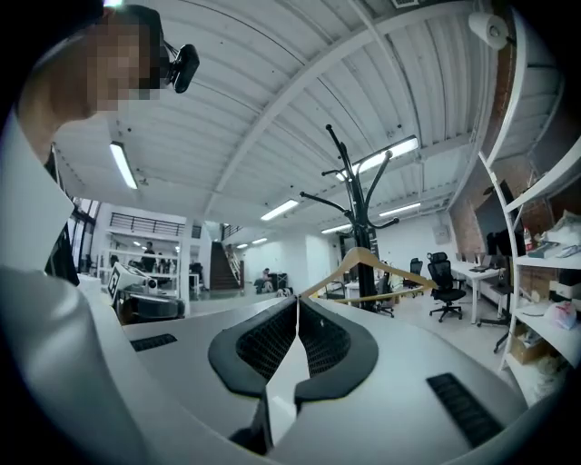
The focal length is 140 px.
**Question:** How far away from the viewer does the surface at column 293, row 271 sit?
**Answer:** 4.63 m.

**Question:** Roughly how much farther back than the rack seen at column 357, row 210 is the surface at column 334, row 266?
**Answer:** 4.44 m.

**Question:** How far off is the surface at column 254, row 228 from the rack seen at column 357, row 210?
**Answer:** 4.69 m.

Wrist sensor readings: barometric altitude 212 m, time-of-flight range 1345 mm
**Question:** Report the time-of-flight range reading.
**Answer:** The time-of-flight range reading is 1345 mm.

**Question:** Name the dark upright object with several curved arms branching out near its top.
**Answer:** a coat rack

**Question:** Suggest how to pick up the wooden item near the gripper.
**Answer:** Grip its thin frame gently.

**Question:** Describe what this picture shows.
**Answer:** A wide-angle view of a bright, white-ceilinged office or workshop, with a gripper near a wooden hanger, a dark coat stand, desks, office chairs, shelves on the right and a person wearing head-mounted gear at the upper left.

